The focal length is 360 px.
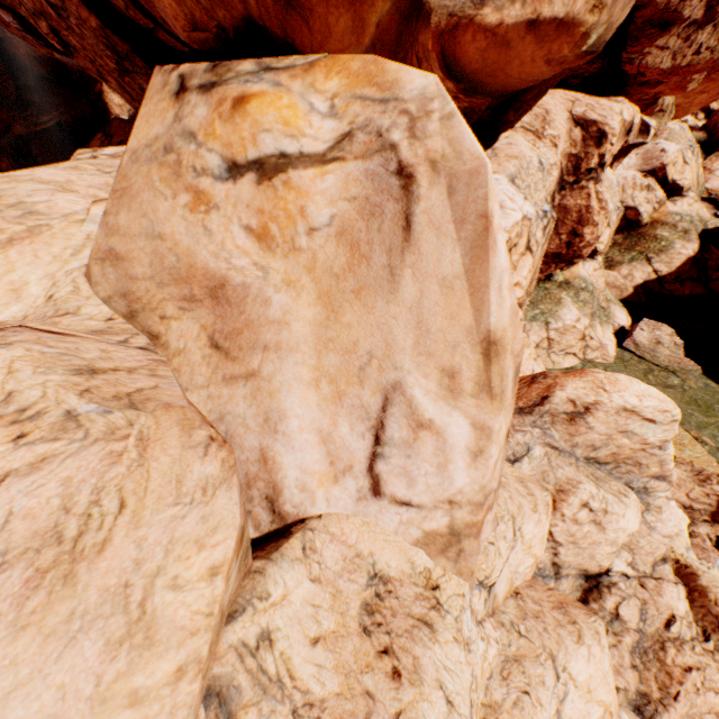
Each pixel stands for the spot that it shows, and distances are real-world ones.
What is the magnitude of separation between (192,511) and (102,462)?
2.49ft

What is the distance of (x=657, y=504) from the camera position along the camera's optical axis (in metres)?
8.45

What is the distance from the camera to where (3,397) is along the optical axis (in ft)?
9.11

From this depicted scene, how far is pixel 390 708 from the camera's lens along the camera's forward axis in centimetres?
253

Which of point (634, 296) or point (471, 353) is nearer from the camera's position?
point (471, 353)

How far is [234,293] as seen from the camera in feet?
13.5

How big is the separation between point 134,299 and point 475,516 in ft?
15.7

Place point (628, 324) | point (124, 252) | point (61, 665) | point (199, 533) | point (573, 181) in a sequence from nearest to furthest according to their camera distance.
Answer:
point (61, 665), point (199, 533), point (124, 252), point (573, 181), point (628, 324)

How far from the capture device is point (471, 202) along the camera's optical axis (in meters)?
3.18

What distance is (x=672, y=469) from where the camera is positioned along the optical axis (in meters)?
8.40

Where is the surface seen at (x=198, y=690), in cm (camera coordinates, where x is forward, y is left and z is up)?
(206, 92, -190)

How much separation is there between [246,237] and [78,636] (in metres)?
3.50

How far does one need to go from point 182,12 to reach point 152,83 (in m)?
5.69

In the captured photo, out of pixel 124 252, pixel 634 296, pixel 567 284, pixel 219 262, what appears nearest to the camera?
pixel 219 262

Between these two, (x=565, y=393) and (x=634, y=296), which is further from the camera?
(x=634, y=296)

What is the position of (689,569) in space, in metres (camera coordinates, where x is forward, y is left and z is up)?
(9.29, -8.52, -5.41)

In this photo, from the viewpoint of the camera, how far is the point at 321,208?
12.4ft

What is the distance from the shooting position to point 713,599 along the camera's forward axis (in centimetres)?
842

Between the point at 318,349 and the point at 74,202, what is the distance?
566cm

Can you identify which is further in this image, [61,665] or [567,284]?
[567,284]

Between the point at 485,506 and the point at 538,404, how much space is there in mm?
5769

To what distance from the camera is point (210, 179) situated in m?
4.12

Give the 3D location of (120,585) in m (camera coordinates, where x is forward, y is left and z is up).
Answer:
(2.07, 1.38, -1.31)
